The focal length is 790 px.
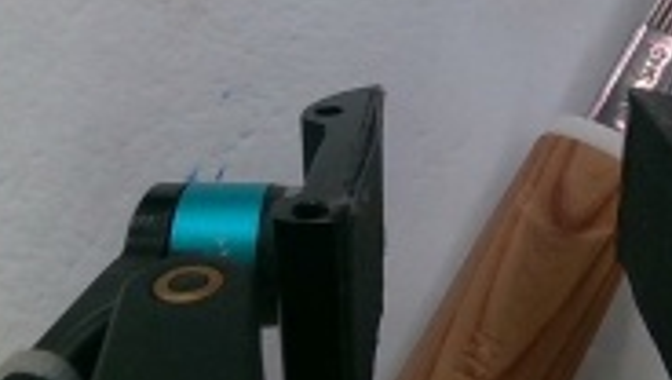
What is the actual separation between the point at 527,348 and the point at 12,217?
0.09 metres

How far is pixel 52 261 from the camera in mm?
144

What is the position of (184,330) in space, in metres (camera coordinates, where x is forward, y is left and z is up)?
(0.064, 0.011, -0.011)

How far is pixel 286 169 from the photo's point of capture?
0.14 metres

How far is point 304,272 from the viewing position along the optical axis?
3.00 inches

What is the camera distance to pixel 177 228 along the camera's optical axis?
0.08 m

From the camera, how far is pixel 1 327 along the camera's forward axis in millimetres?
142

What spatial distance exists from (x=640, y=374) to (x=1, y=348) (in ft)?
0.35

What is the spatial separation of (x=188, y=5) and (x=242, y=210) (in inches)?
3.29

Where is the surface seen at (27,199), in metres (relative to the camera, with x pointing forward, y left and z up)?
(0.147, 0.054, -0.001)

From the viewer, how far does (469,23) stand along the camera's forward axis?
14.7cm

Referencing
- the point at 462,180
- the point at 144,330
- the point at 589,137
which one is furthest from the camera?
the point at 462,180

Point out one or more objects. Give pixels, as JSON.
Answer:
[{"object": "whisk", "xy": [604, 173]}]

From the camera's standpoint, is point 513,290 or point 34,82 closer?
point 513,290

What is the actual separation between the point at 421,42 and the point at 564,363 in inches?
2.49

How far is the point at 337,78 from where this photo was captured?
0.15m

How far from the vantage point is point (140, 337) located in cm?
6.4

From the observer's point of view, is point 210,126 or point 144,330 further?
point 210,126
